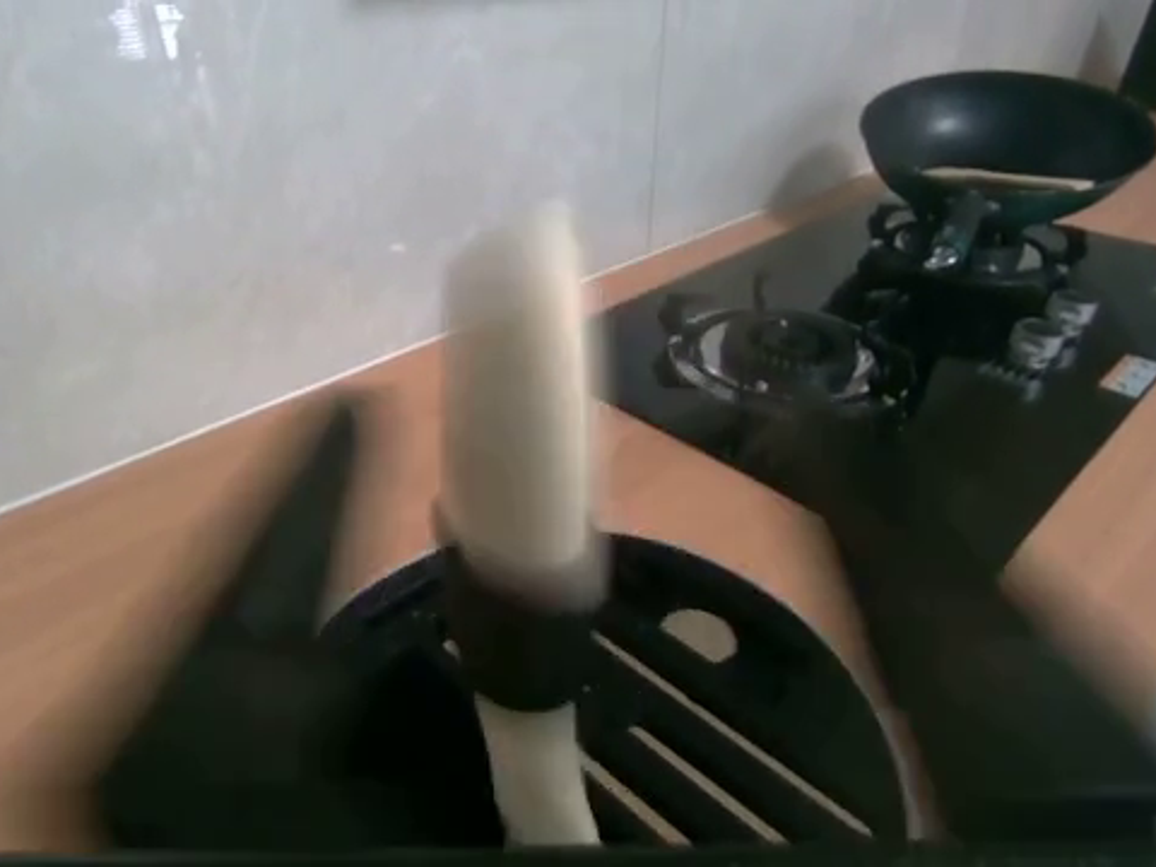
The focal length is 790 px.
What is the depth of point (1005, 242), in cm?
73.7
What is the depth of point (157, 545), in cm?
53.1
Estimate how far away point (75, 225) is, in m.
0.522
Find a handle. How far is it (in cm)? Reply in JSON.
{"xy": [969, 208], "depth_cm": 70.3}
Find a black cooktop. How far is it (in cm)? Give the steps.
Position in the image: (1000, 420)
Edge pixels: (615, 307), (1129, 413)
Apparent size = √((1129 − 615)² + (413 − 307)²) = 525 px
Real size ≈ 40.0 cm
Depth = focal length × real size ÷ apparent size = 790 × 40.0 ÷ 525 = 60.2 cm
